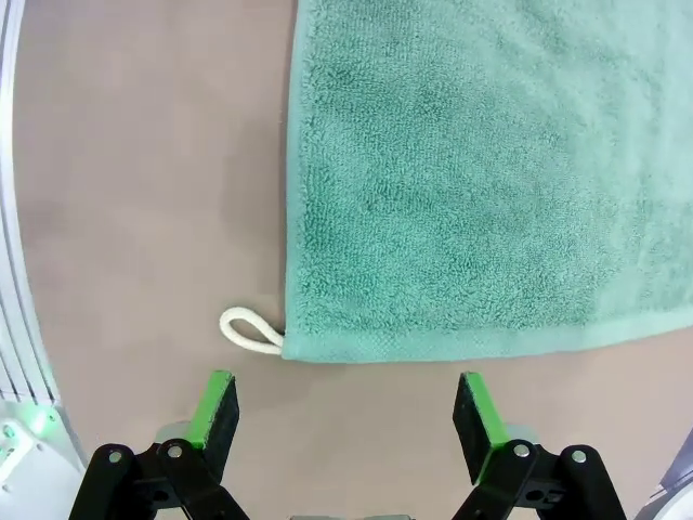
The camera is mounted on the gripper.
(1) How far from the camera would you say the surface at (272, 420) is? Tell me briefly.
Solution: Roughly 19.9cm from the viewpoint.
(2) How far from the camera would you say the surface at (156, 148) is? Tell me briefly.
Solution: Roughly 14.7cm from the viewpoint.
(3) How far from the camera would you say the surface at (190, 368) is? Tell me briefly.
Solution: Roughly 18.2cm from the viewpoint.
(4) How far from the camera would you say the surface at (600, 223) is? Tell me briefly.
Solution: Roughly 18.9cm from the viewpoint.
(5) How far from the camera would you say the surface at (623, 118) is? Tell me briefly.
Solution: Roughly 17.1cm from the viewpoint.
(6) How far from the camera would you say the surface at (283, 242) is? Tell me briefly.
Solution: Roughly 16.9cm from the viewpoint.
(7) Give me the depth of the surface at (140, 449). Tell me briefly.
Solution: The camera is 19.5cm from the surface at (140, 449).
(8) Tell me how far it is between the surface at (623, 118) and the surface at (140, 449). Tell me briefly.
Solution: Around 34.1cm, point to point.
